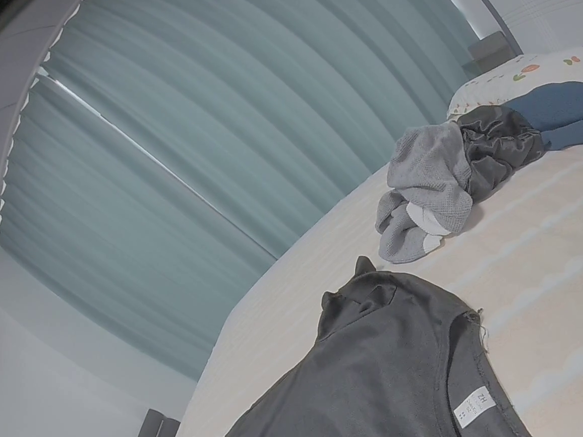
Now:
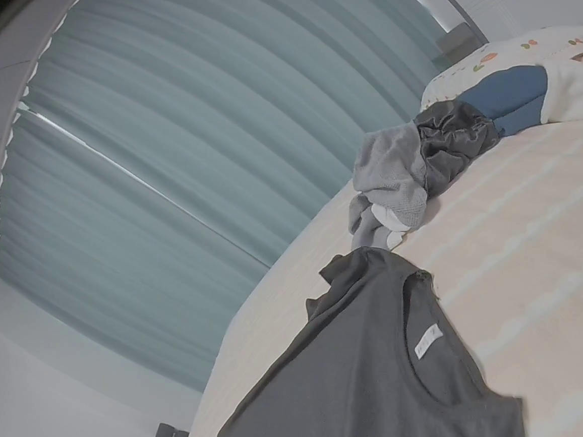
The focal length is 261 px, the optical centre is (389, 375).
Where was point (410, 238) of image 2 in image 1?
[450, 243]
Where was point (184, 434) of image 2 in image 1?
[174, 423]
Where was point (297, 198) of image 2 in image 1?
[312, 191]
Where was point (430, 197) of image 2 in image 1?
[474, 202]
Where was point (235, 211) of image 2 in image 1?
[246, 199]
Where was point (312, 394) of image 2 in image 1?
[333, 406]
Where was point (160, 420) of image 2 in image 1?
[150, 405]
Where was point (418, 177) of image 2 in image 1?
[461, 180]
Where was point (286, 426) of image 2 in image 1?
out of view
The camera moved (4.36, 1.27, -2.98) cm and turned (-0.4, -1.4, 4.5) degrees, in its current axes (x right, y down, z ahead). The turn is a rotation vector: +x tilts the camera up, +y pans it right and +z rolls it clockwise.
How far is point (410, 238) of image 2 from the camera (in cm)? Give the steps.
Same point in image 1: (450, 243)
Lens distortion: too large to triangulate
Estimated depth: about 34.4 cm
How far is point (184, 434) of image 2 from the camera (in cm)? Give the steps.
Same point in image 1: (174, 423)
Lens distortion: too large to triangulate
Estimated depth: about 202.3 cm
